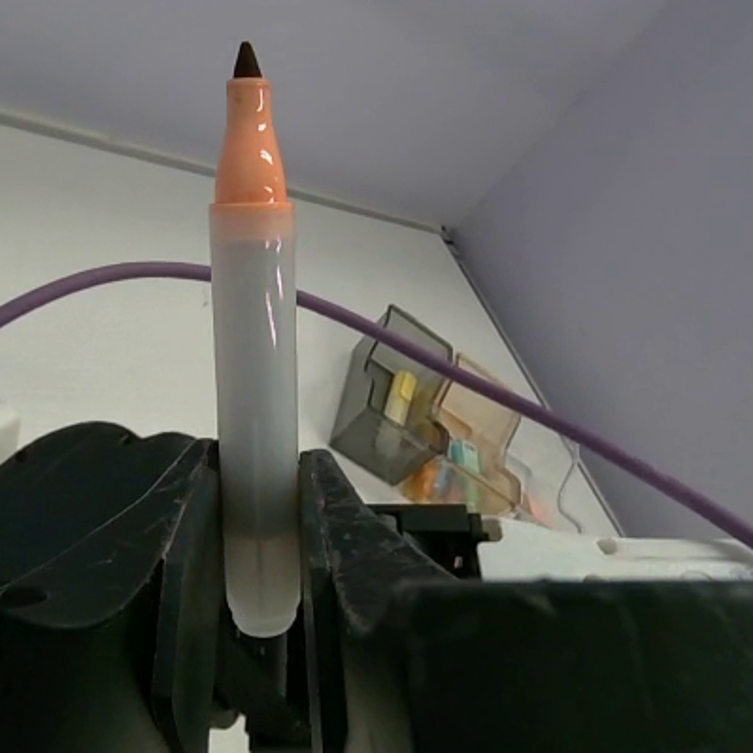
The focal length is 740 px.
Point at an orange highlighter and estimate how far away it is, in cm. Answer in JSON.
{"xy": [251, 212], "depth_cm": 11.4}
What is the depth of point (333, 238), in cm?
86.3
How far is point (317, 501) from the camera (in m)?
0.109
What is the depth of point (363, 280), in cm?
84.4
